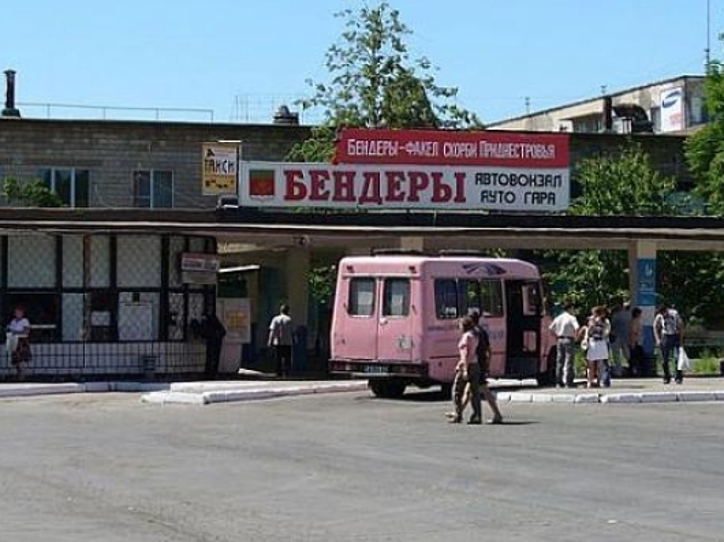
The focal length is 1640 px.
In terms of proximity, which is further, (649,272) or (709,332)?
(709,332)

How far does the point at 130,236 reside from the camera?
3598cm

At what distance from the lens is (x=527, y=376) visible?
3253cm

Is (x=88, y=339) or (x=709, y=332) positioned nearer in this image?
(x=88, y=339)

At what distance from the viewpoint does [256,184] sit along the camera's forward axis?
37701 millimetres

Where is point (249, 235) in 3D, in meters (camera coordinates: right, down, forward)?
(-2.51, -0.79, 36.50)

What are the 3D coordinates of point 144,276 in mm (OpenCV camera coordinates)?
(-4793, 119, 36168)

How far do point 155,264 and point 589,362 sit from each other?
407 inches

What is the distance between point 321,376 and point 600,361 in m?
9.53

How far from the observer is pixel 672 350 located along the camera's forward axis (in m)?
33.8

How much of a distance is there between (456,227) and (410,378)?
24.0 feet

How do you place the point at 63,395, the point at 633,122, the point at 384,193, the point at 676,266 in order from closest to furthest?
the point at 63,395
the point at 384,193
the point at 676,266
the point at 633,122

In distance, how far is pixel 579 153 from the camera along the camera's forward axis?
62.6m

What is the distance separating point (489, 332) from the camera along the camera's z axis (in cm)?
3130

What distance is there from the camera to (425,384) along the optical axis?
2991cm

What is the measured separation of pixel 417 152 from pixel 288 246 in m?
4.06

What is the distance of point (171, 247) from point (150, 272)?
2.34 ft

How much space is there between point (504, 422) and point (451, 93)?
3551 cm

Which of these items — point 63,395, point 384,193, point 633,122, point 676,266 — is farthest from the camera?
point 633,122

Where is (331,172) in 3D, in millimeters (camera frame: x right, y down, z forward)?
(-715, -2289, 38083)

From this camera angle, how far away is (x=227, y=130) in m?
57.9

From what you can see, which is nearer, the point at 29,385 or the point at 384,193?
the point at 29,385

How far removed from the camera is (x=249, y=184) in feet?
124
